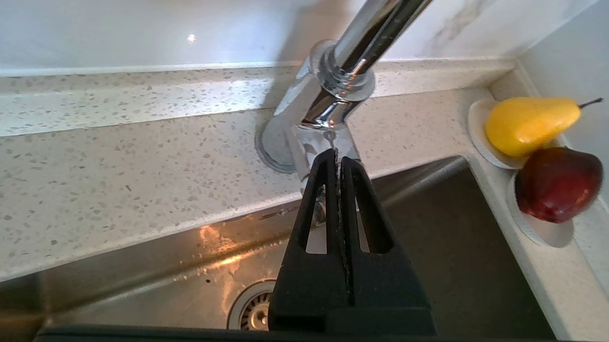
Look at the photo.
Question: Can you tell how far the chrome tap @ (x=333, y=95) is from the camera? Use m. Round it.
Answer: Roughly 0.17m

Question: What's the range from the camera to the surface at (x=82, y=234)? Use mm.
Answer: Roughly 175mm

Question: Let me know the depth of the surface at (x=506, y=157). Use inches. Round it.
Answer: Roughly 14in

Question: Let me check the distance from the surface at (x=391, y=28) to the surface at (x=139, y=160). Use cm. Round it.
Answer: Roughly 17cm

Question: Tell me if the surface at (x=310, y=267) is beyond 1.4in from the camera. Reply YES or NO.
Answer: YES

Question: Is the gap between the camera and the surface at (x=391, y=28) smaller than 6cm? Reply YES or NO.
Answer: NO

